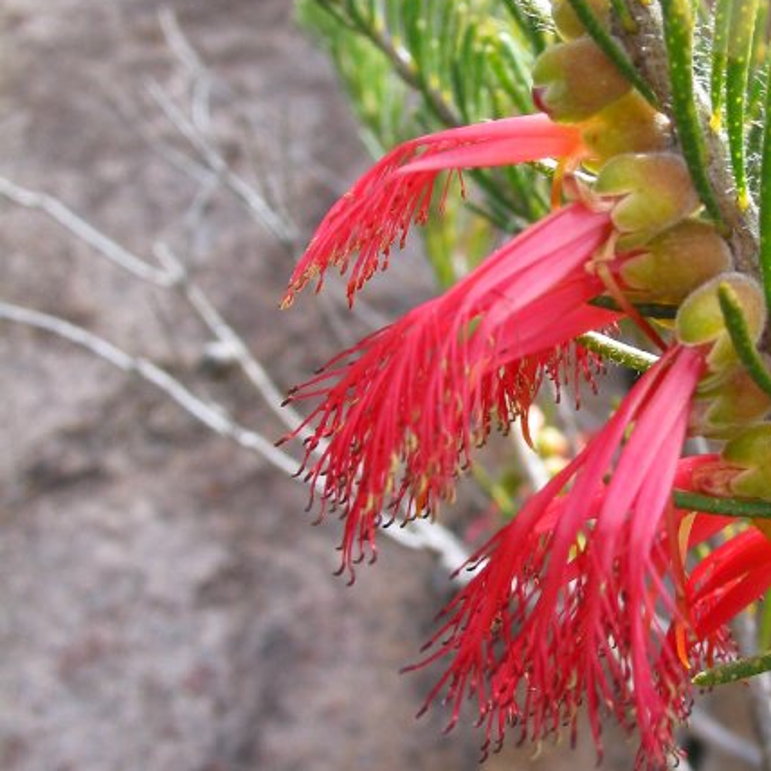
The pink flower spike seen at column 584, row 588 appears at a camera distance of 13.4 centimeters.
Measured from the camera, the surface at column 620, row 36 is 13.0 centimeters away.
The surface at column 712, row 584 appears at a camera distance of 14.2 centimeters.
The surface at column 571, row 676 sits 14.0 centimeters from the camera.
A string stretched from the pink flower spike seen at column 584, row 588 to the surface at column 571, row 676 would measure 0.9 centimeters.
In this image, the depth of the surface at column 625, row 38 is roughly 13.0 centimeters.
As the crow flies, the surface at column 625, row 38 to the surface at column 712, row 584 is 3.9 centimeters.
